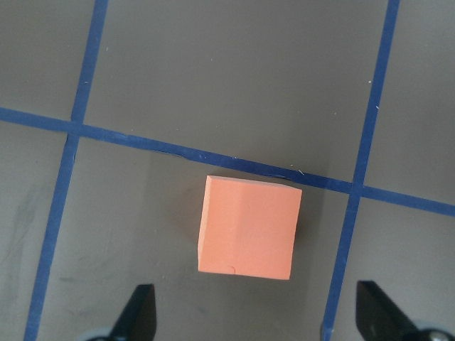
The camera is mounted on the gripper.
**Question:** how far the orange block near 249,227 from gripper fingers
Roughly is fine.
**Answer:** Around 0.06 m

